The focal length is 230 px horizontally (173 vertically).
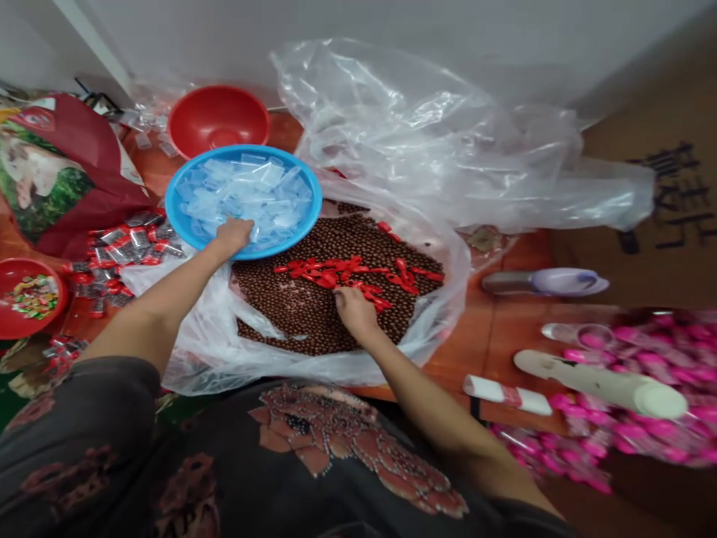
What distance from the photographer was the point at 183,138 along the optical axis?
1.576ft

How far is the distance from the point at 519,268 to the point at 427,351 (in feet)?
1.270

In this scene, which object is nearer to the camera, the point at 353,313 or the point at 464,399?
the point at 353,313

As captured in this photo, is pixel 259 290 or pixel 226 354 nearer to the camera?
pixel 226 354

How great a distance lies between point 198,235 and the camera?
0.430m

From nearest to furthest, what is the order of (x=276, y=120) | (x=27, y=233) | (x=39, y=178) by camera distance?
(x=39, y=178) → (x=27, y=233) → (x=276, y=120)

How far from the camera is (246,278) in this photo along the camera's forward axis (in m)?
0.520

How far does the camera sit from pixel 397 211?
2.013 feet

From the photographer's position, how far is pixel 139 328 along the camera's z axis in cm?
18.1

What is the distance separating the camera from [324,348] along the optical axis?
532 mm

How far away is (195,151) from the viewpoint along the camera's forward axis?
0.514m

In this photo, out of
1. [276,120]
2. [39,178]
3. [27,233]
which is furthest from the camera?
[276,120]

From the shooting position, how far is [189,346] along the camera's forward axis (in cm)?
42.3

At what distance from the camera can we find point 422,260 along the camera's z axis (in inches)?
25.56

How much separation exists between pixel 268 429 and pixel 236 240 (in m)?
0.350

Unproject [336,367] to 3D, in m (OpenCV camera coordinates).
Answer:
(-0.044, 0.265, 0.498)

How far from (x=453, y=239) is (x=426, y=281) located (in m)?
0.136

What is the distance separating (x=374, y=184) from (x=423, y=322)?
387 millimetres

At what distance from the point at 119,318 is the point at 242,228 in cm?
29.7

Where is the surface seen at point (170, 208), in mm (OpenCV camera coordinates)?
(-369, -169, 382)

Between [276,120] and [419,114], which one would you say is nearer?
[419,114]

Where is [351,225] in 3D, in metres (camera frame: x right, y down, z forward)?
(-0.020, -0.142, 0.612)

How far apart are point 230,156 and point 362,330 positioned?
0.535m
